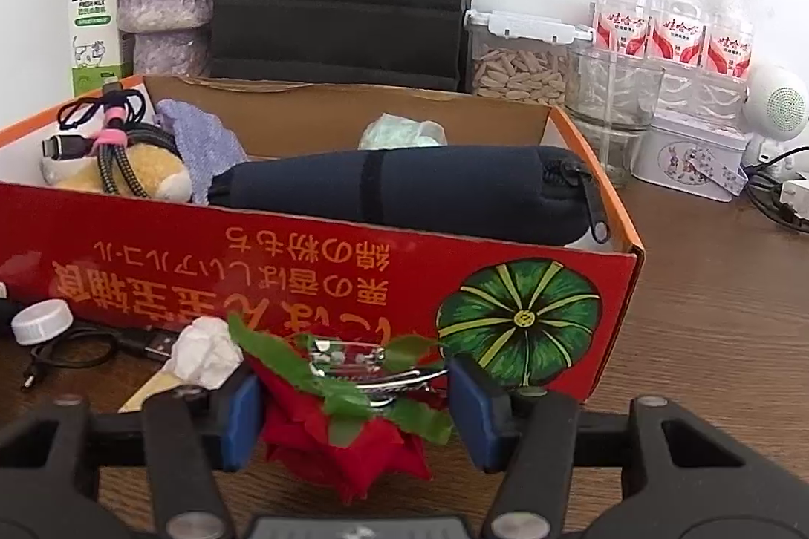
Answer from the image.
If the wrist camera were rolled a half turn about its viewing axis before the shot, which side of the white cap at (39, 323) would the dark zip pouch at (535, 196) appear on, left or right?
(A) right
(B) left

B

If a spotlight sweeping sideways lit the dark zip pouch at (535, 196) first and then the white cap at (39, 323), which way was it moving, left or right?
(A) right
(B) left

B

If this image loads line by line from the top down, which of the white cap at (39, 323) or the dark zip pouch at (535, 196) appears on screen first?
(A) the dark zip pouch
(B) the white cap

A

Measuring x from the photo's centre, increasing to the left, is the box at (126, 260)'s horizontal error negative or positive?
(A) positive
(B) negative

A

